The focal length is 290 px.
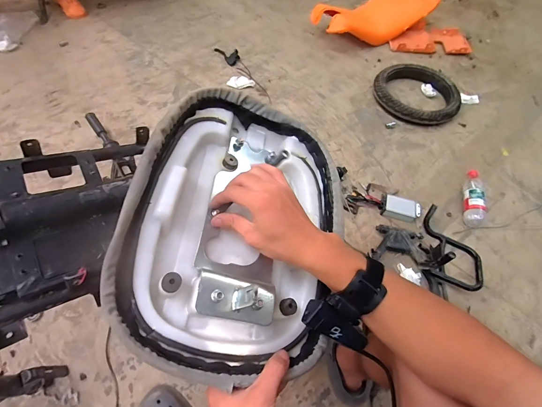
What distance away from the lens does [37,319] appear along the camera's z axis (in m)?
0.756

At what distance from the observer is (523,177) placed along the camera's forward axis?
1.045 m

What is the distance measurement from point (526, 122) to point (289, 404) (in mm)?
1309

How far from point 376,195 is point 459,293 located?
38.0 cm

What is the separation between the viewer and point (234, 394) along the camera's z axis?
28.2cm

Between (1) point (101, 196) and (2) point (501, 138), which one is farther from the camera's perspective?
(2) point (501, 138)

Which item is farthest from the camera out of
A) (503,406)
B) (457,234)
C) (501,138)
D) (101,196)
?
(501,138)

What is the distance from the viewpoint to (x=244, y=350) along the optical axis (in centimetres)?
32.1

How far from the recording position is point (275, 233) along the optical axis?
0.319 meters

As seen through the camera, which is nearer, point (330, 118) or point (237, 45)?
point (330, 118)

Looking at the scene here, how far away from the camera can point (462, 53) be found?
130.3 cm

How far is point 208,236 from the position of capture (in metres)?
0.360

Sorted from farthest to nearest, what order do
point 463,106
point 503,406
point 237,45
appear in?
point 237,45
point 463,106
point 503,406

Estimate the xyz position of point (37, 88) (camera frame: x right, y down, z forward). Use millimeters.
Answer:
(-960, -471, 1203)

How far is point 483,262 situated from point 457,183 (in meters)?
0.288

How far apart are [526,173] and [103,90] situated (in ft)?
5.282

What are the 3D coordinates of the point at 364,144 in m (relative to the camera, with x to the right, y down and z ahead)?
(0.365, -0.229, 1.143)

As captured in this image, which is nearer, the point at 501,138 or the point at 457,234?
the point at 457,234

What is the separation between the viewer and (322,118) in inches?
46.82

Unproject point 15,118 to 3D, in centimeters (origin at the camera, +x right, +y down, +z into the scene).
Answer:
(-94.5, -31.3, 108.3)

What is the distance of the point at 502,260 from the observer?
2.926 ft

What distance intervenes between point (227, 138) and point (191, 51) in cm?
117.8

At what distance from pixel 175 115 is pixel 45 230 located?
19.3 centimetres
